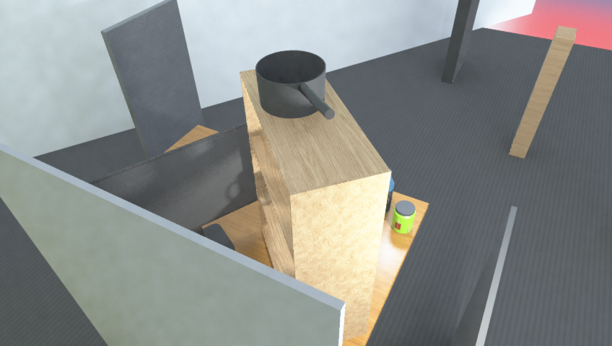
What's the distance from my viewpoint to point (244, 168)?
Answer:
about 5 feet
What's the depth to the jar at (403, 217)?
Answer:
about 5 feet
For point (7, 184) and point (304, 259), which is farther from the camera?
Answer:
point (7, 184)
Give the 3D distance separating the pot at (291, 94) and point (312, 201).
Answer:
about 1 foot
Find the depth of point (200, 230).
Answer:
about 5 feet
Determine whether the pot at (291, 94) is positioned at a distance of less than 7 feet from the camera.
Answer:
yes
I'm trying to figure out if point (359, 318) or point (312, 201) is closer to the camera. Which?
Answer:
point (312, 201)
